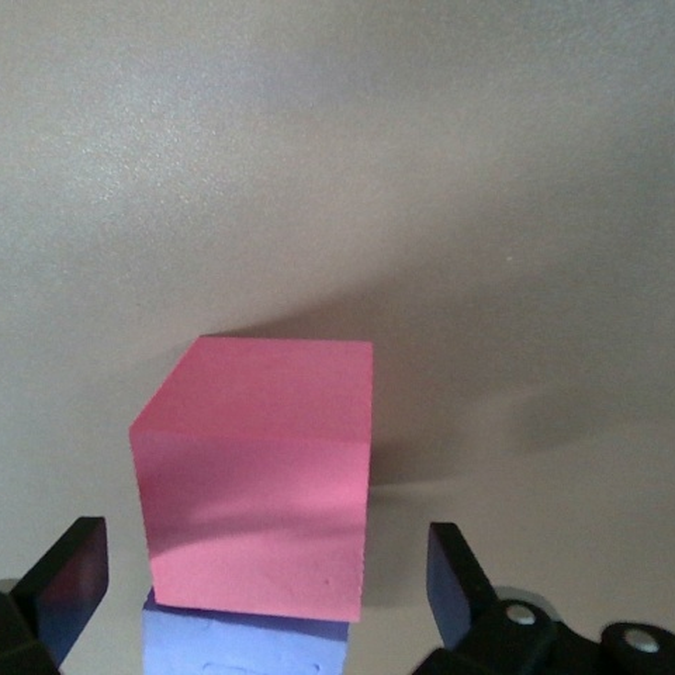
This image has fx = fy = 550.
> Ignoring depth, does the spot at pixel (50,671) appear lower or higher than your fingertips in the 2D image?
lower
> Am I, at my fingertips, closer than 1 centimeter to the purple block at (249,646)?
no
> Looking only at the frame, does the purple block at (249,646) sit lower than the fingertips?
yes
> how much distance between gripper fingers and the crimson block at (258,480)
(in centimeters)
4.1
